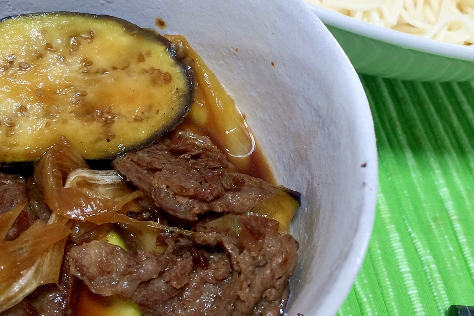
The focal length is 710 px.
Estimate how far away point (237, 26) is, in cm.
20.9
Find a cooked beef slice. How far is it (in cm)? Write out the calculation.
Pixel: (200, 283)
Edge pixels: (70, 270), (286, 285)
Size in pixels = √((286 - 70)² + (285 - 270)²) = 217 px
Real size ≈ 5.4 cm
Depth = focal length × real size / size in pixels = 710 × 5.4 / 217 = 17.7 cm
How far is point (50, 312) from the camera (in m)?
0.173
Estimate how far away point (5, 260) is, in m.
0.165
